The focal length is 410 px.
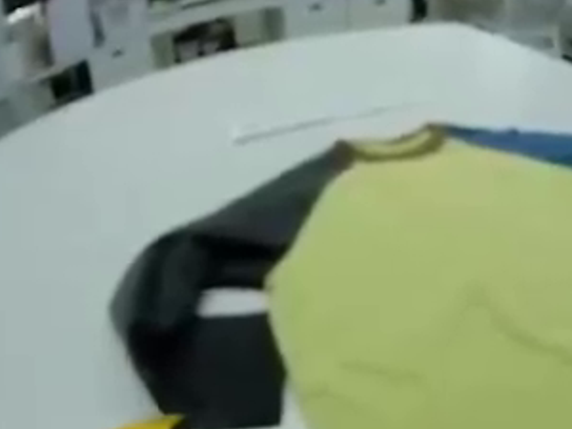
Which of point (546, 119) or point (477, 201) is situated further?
point (546, 119)

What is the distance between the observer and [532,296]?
239mm

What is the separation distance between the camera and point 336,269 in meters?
0.298

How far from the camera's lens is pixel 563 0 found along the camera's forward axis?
192.9 centimetres

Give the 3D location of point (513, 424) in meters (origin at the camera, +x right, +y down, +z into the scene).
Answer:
(0.117, 0.115, 0.172)

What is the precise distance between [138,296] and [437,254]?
9.05 inches

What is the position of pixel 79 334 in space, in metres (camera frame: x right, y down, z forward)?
(-0.182, 0.091, 0.301)

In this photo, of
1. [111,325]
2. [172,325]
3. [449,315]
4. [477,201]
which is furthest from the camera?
[477,201]

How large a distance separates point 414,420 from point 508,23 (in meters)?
2.589

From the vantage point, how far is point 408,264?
0.949 ft

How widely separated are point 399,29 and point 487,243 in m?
0.950

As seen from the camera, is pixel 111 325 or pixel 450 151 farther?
pixel 450 151

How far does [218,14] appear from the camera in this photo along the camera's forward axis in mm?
2238

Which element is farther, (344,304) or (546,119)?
(546,119)

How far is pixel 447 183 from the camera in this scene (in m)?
0.361

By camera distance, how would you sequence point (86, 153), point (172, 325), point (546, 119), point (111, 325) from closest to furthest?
point (172, 325) → point (111, 325) → point (546, 119) → point (86, 153)

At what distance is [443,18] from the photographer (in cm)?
301.0

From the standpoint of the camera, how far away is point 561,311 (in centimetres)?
22.2

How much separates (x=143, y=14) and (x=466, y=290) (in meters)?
2.317

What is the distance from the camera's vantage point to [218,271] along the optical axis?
1.043ft

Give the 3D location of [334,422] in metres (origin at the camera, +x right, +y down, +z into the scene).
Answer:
(0.021, 0.114, 0.203)

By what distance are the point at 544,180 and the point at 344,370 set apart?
27.8 centimetres

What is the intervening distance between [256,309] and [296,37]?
87.99 inches
